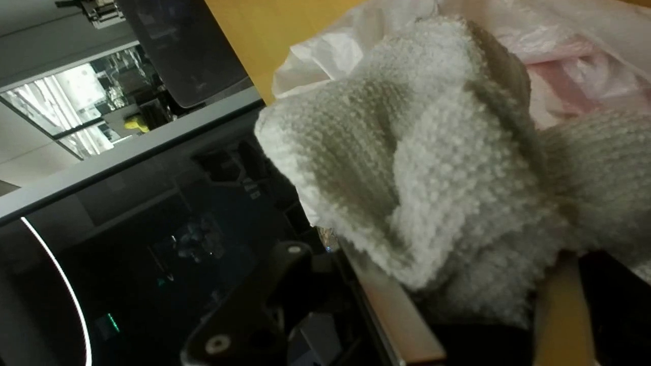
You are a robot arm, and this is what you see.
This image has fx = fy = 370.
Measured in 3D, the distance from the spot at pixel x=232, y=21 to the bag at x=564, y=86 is 70.7 cm.
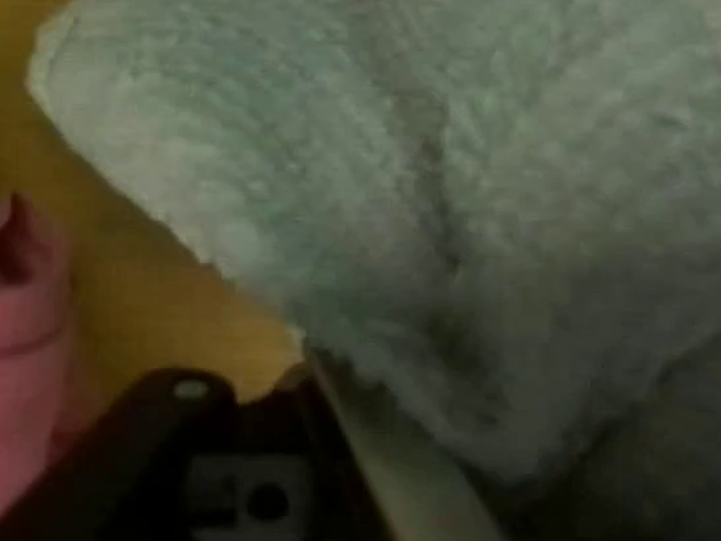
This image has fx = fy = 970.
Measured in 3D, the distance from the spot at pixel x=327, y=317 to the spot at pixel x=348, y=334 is 0.3 cm.
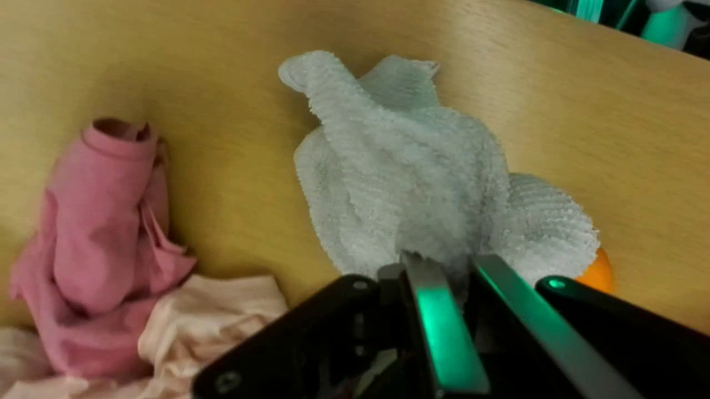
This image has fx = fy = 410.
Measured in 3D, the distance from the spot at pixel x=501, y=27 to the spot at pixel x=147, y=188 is 28.7 cm.
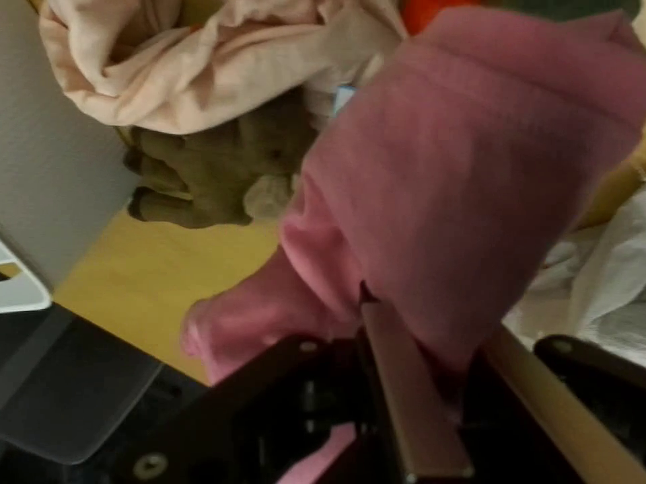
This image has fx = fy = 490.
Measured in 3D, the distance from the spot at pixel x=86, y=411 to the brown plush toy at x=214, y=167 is 58.3 cm.
